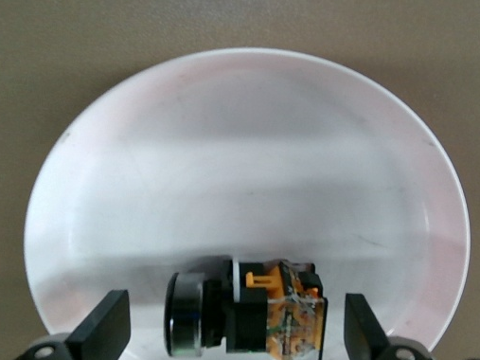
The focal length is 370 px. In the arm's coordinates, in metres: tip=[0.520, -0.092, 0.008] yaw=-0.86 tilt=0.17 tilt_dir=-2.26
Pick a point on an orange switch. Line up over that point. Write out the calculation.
Orange switch: at (254, 318)
Where the gripper would land: (240, 301)
Error right in the picture ≈ 0.006 m
Error up in the picture ≈ 0.004 m
Picture right, in the arm's axes = (cos(yaw), sin(yaw)) = (cos(-0.86), sin(-0.86)) = (0.652, -0.758)
Picture up, in the arm's axes = (-sin(yaw), cos(yaw)) = (0.758, 0.652)
Move = error right × picture right + error up × picture up = 0.006 × (0.652, -0.758) + 0.004 × (0.758, 0.652) = (0.007, -0.002) m
New position = tip + move = (0.520, -0.092) + (0.007, -0.002) = (0.527, -0.094) m
Length of the move = √(0.007² + (-0.002)²) = 0.007 m
Lined up before the move (within 0.02 m)? 0.007 < 0.02, so yes
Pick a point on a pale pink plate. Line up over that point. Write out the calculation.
Pale pink plate: at (243, 157)
Where the gripper would land: (240, 301)
Error right in the picture ≈ 0.003 m
Error up in the picture ≈ 0.063 m
Picture right, in the arm's axes = (cos(yaw), sin(yaw)) = (cos(-0.86), sin(-0.86)) = (0.652, -0.758)
Picture up, in the arm's axes = (-sin(yaw), cos(yaw)) = (0.758, 0.652)
Move = error right × picture right + error up × picture up = 0.003 × (0.652, -0.758) + 0.063 × (0.758, 0.652) = (0.050, 0.039) m
New position = tip + move = (0.520, -0.092) + (0.050, 0.039) = (0.570, -0.053) m
Length of the move = √(0.050² + 0.039²) = 0.063 m
Lined up before the move (within 0.02 m)? 0.063 ≥ 0.02, so no
